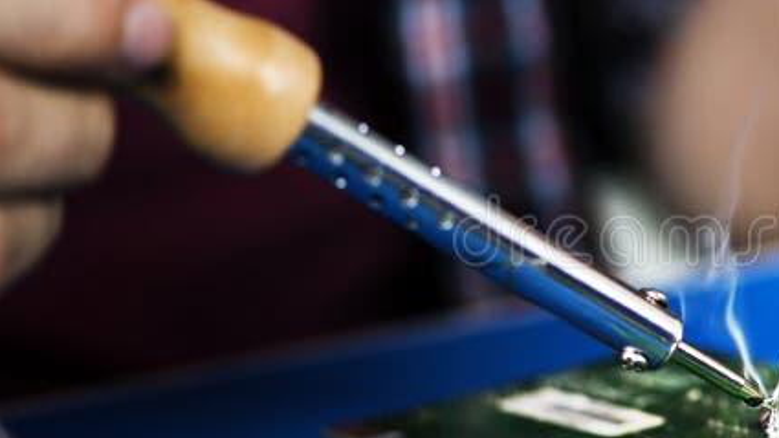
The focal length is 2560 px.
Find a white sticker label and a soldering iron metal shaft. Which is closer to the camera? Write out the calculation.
White sticker label: at (580, 413), depth ≈ 54.9 cm
Soldering iron metal shaft: at (504, 248), depth ≈ 48.7 cm
Depths: 48.7 < 54.9
Closer to the camera: soldering iron metal shaft
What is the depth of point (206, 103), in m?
0.46
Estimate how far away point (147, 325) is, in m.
0.75
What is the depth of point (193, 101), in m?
0.46
